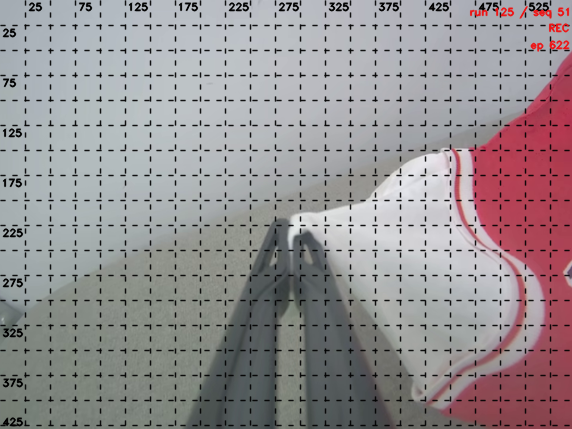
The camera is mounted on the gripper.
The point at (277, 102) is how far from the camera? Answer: 51.9 centimetres
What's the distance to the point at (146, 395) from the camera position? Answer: 25.9 centimetres
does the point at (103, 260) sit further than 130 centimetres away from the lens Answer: no
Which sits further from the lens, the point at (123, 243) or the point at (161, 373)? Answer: the point at (123, 243)
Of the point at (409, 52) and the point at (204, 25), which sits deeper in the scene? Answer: the point at (409, 52)
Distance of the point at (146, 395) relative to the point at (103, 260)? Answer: 44.8 centimetres
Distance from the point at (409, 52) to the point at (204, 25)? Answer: 36.4 centimetres
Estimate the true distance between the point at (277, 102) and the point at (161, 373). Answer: 43.7 centimetres
